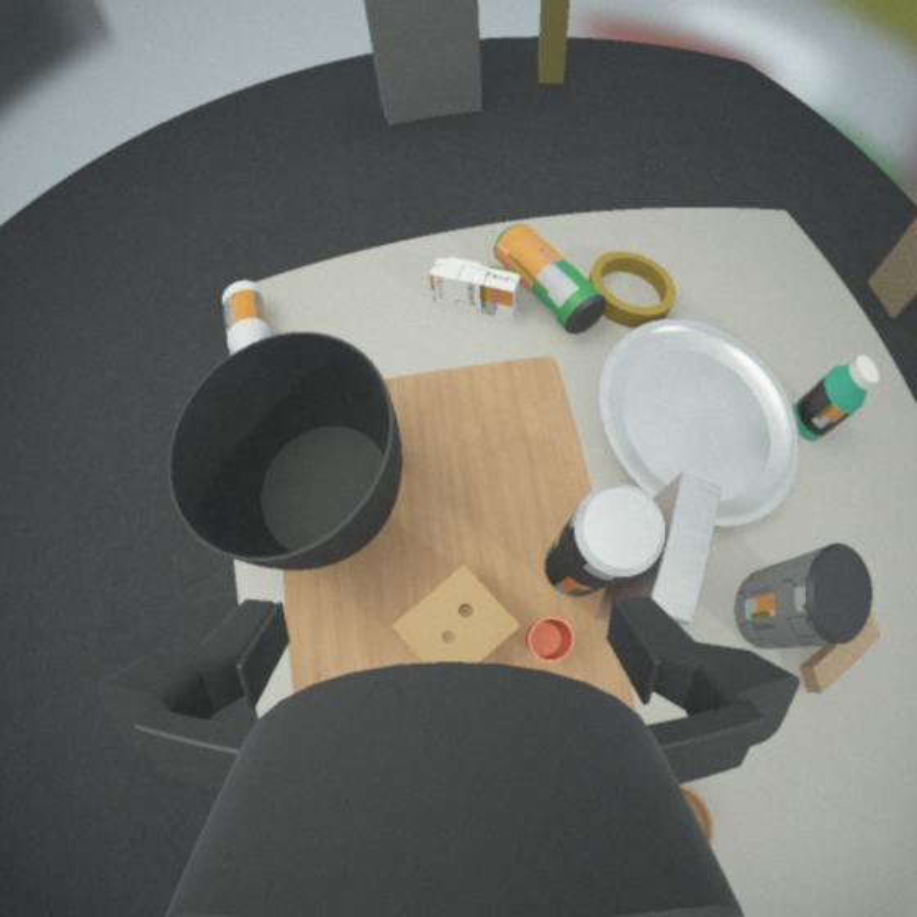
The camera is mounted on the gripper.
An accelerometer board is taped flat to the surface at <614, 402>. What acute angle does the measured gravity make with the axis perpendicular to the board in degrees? 25 deg
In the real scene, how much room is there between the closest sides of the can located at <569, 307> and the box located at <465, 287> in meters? 0.006 meters
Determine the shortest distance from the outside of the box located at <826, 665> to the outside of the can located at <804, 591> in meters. 0.034 meters
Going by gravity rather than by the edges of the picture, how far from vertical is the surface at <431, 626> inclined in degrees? 90 deg
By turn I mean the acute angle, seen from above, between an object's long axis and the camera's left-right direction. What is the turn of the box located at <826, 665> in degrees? 21 deg
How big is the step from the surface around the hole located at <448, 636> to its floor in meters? 0.006 meters
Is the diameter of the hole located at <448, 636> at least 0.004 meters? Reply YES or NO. YES
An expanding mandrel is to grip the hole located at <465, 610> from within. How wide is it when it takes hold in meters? 0.009 meters
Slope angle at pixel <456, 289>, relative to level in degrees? 90 deg
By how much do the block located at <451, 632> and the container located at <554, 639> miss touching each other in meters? 0.009 meters
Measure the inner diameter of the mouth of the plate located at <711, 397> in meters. 0.214 meters
